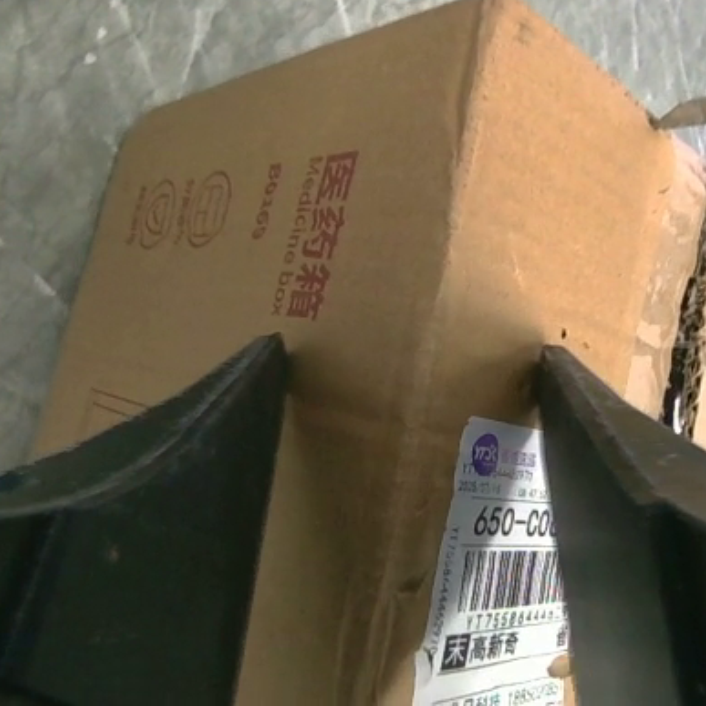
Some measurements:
As viewed by the camera, the gripper fingers sit, relative to the white label at x=498, y=624, on the left.
Along the image's vertical axis, the white label at x=498, y=624 is displaced from the box at x=433, y=196 in this direction: down.
